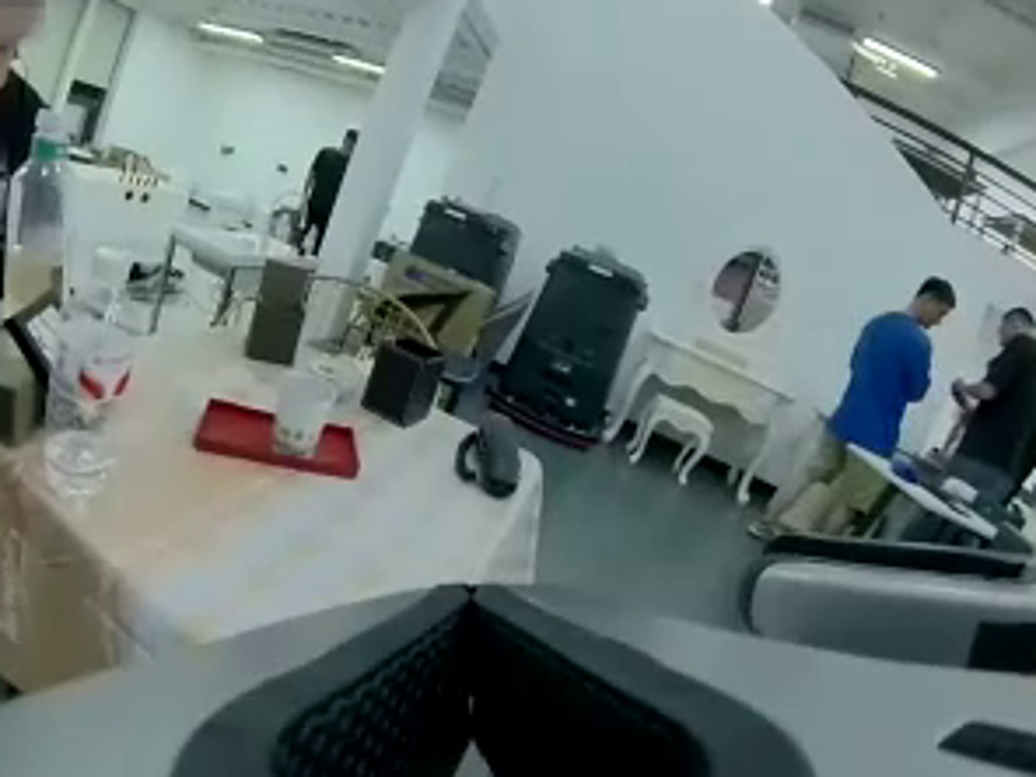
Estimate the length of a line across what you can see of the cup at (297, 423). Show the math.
Real size ≈ 10.5 cm
Opposite edges: (287, 456), (314, 373)
Size in the image = √((314 − 287)² + (456 − 373)²) = 87 px
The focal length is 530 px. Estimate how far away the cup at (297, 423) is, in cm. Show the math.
Depth = focal length × real size / size in the image = 530 × 10.5 / 87 = 64.0 cm
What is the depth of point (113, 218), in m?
3.928
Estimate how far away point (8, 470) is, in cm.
39.1
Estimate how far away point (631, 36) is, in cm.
326.3
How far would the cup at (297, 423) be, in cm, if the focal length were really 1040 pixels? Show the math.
Depth = focal length × real size / size in the image = 1040 × 10.5 / 87 = 125.5 cm
